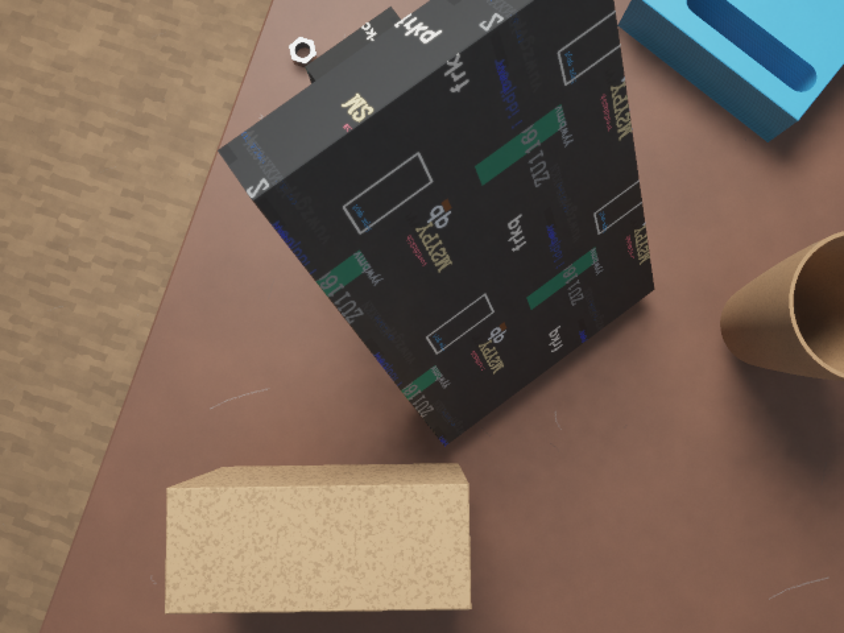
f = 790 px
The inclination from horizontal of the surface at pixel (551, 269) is 58°.
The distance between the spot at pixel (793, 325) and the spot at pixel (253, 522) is 0.282m.
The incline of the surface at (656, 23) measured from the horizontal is 90°.
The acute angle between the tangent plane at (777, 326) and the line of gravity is 3°.
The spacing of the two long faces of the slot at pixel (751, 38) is 0.020m.
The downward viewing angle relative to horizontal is 85°.
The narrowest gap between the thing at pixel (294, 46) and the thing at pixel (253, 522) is 0.261m.
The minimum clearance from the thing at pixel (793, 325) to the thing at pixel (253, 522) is 0.177m.
